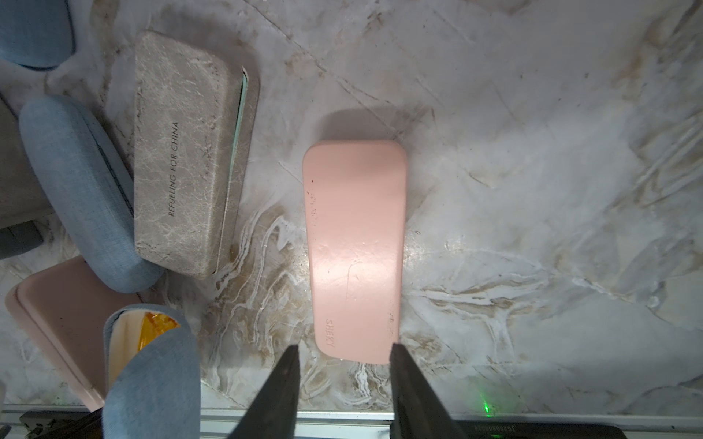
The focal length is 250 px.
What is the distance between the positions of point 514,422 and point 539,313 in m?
0.113

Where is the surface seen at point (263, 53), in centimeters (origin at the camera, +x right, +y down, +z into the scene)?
(-5.8, -10.7, 17.2)

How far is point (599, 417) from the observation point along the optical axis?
0.689 feet

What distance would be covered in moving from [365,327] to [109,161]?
24.3 cm

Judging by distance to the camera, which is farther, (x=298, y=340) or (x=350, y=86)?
(x=298, y=340)

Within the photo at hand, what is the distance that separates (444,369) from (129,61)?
35.7cm

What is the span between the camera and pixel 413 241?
0.636 ft

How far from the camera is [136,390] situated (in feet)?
0.541

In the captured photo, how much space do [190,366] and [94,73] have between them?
9.28 inches

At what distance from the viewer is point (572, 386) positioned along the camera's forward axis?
20.6 centimetres

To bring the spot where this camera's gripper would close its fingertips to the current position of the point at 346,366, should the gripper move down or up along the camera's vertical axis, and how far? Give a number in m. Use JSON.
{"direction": "down", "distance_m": 0.087}

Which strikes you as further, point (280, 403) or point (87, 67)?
point (87, 67)

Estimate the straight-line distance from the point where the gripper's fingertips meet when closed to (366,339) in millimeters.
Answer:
106

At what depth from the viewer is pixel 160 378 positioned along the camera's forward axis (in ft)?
0.582

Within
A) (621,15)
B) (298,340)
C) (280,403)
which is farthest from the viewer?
(298,340)

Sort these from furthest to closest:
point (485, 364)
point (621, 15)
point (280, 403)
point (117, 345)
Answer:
1. point (485, 364)
2. point (117, 345)
3. point (621, 15)
4. point (280, 403)

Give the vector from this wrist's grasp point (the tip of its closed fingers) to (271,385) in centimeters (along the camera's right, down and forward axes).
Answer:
(-2.3, -0.4, -2.2)

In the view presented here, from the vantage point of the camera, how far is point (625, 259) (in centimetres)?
16.9

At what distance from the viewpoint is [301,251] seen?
216 millimetres

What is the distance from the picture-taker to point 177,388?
18.8cm

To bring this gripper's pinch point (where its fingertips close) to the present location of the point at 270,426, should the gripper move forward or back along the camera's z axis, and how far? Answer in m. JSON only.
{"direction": "back", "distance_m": 0.034}

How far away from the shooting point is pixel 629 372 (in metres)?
0.193

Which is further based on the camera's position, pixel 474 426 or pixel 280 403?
pixel 474 426

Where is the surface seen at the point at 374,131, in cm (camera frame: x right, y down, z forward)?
(1.9, -5.8, 17.4)

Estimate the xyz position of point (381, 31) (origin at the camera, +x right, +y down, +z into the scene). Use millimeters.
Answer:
(22, -109, 155)

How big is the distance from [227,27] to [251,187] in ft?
0.347

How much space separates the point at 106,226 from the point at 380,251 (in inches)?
8.68
